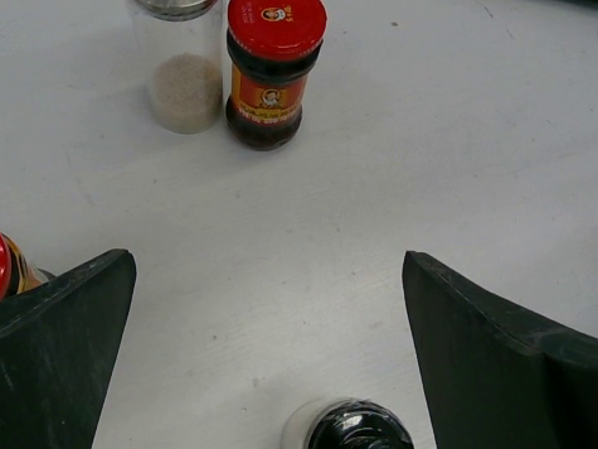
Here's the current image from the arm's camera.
The spot at (88, 173) is how far from the camera? (in inches) Number only. 15.9
Where along the depth axis is the spot at (592, 182), counting from the camera? (in inches) Number only. 18.5
What's nearer the camera in this picture, the spot at (25, 404) or the spot at (33, 227)? spot at (25, 404)
Find the depth of the spot at (24, 363). (in inches) Number only. 3.5
Checking: how far is the spot at (259, 207) from my camera right now? (in inches) Number only. 16.3
the depth at the spot at (266, 149)? (in inches) Number only. 16.9
